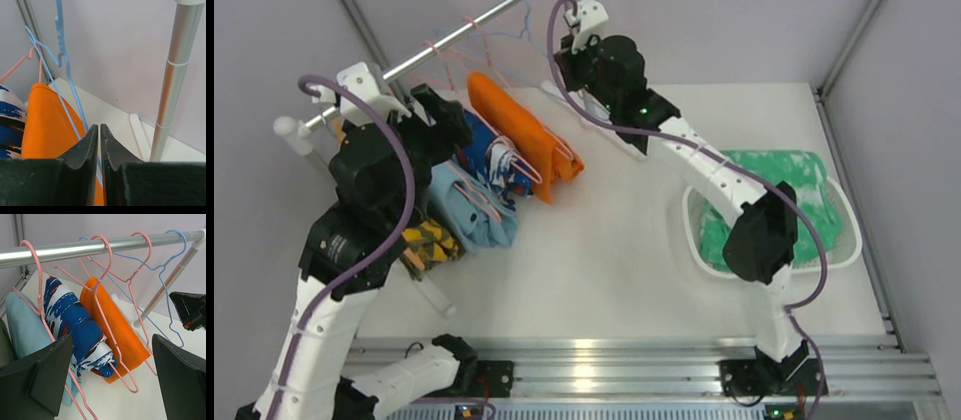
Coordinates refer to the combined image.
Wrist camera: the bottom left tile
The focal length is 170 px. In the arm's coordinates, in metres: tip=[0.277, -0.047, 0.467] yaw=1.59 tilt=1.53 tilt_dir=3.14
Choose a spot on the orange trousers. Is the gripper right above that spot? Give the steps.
Orange trousers: at (117, 330)
Spot straight below the gripper: (60, 411)
Gap right in the image ≈ 0.087 m
Gap up in the image ≈ 0.154 m
Image right, in the arm's axes = (cos(yaw), sin(yaw)) = (cos(1.59), sin(1.59)) = (-0.019, 1.000)
Image up, in the arm's axes = (-sin(yaw), cos(yaw)) = (-1.000, -0.019)
Move = gap right × image right + gap up × image up = 0.087 × (-0.019, 1.000) + 0.154 × (-1.000, -0.019) = (-0.156, 0.084) m
Goal = tip + move = (0.277, -0.047) + (-0.156, 0.084) = (0.121, 0.037) m
Distance to move = √((-0.156)² + 0.084²) = 0.177 m
Lined up (within 0.02 m)? 0.177 ≥ 0.02, so no
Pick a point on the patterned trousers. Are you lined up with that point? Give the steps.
Patterned trousers: at (70, 317)
Spot straight below the gripper: (60, 411)
Gap right in the image ≈ -0.032 m (measured in the arm's xy plane; from this camera angle, the point appears right of the landing spot)
Gap up in the image ≈ 0.160 m
Image right, in the arm's axes = (cos(yaw), sin(yaw)) = (cos(1.59), sin(1.59)) = (-0.019, 1.000)
Image up, in the arm's axes = (-sin(yaw), cos(yaw)) = (-1.000, -0.019)
Move = gap right × image right + gap up × image up = -0.032 × (-0.019, 1.000) + 0.160 × (-1.000, -0.019) = (-0.159, -0.035) m
Goal = tip + move = (0.277, -0.047) + (-0.159, -0.035) = (0.118, -0.082) m
Distance to move = √((-0.159)² + (-0.035)²) = 0.163 m
Lined up (within 0.02 m)? 0.163 ≥ 0.02, so no
